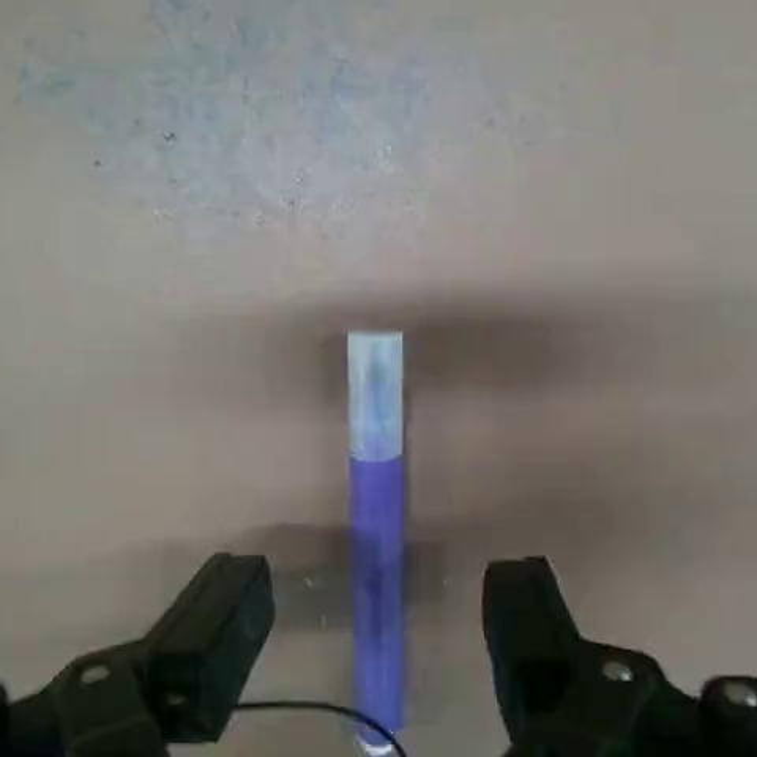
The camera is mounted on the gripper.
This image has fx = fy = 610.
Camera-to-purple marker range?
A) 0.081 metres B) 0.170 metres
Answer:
B) 0.170 metres
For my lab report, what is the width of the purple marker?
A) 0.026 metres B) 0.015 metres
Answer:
B) 0.015 metres
